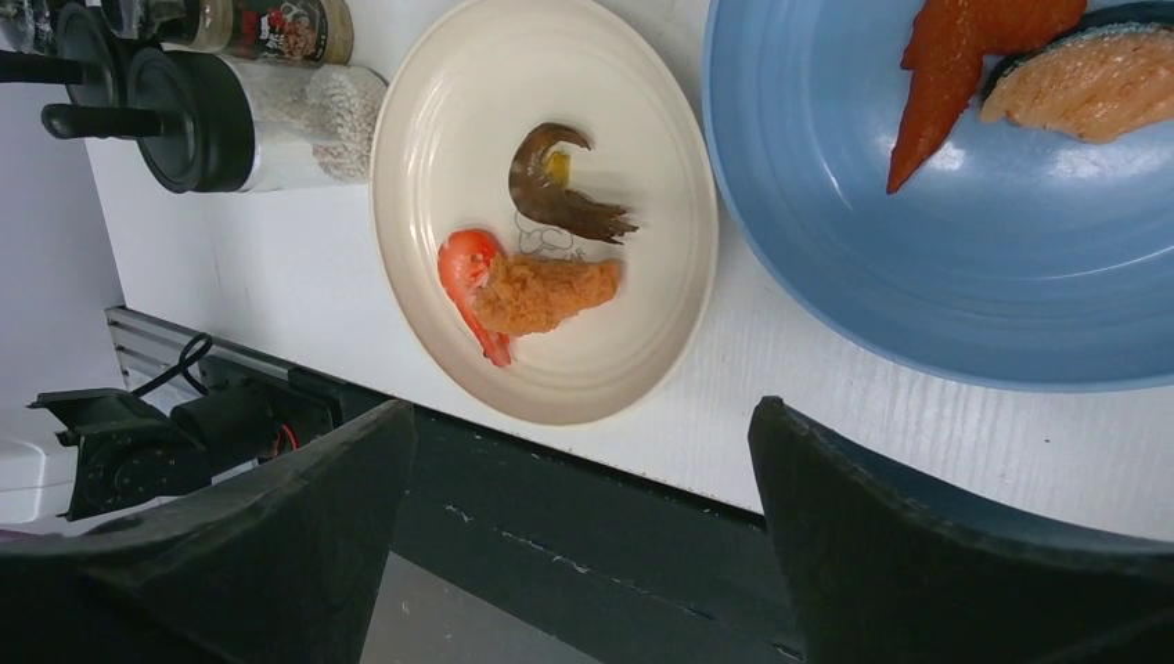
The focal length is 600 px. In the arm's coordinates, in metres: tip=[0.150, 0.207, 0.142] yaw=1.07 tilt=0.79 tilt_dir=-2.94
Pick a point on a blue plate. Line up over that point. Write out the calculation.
Blue plate: at (991, 275)
Spot straight below the gripper: (754, 302)
Offset right in the image ≈ 0.082 m
Offset up in the image ≈ 0.021 m
Image right, in the arm's axes = (cos(yaw), sin(yaw)) = (cos(1.07), sin(1.07)) = (0.480, 0.877)
Image up, in the arm's axes = (-sin(yaw), cos(yaw)) = (-0.877, 0.480)
Move = offset right × image right + offset up × image up = 0.082 × (0.480, 0.877) + 0.021 × (-0.877, 0.480) = (0.021, 0.082) m
New position = tip + move = (0.150, 0.207) + (0.021, 0.082) = (0.171, 0.289) m
Length of the move = √(0.021² + 0.082²) = 0.085 m
Lined up already (within 0.02 m)? 0.085 ≥ 0.02, so no
